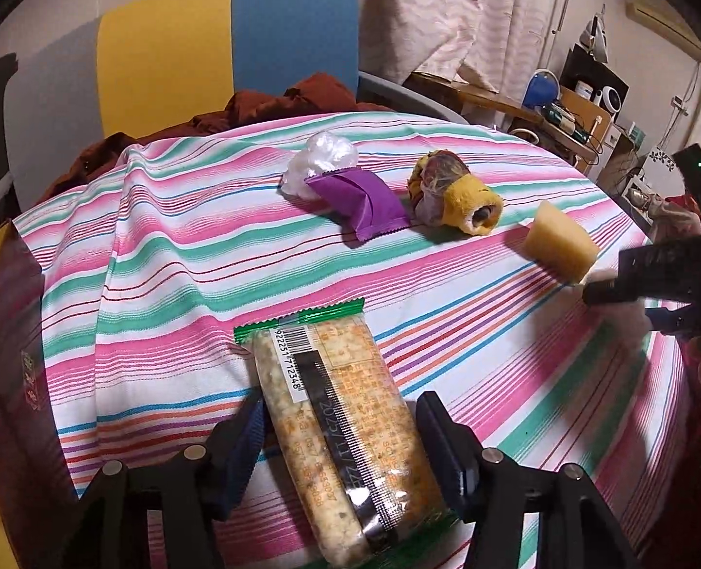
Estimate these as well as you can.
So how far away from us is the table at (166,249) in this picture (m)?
It's roughly 0.151 meters from the lens.
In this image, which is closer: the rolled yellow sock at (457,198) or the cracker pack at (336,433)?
The cracker pack is closer to the camera.
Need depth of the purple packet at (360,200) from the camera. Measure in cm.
Maybe 18.6 centimeters.
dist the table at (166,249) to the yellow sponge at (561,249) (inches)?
Approximately 10.9 inches.
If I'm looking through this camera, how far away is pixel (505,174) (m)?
Roughly 0.330 meters.
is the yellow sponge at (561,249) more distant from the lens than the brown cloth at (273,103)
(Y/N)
N
